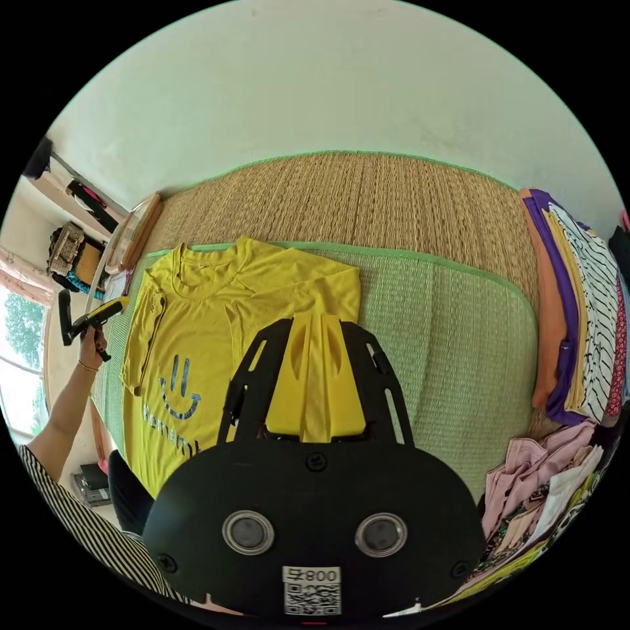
Input: Roughly how much farther back than point [367, 174] is point [234, 165]?
Output: Around 4.4 inches
Input: Roughly how much farther back than point [476, 303] is point [213, 259]?
Output: Around 5.4 inches
Input: Roughly how much farther back than point [478, 293] is point [367, 175]?
Output: Around 3.6 inches
Input: What's the camera's distance to point [373, 302]?
Output: Around 9.9 inches
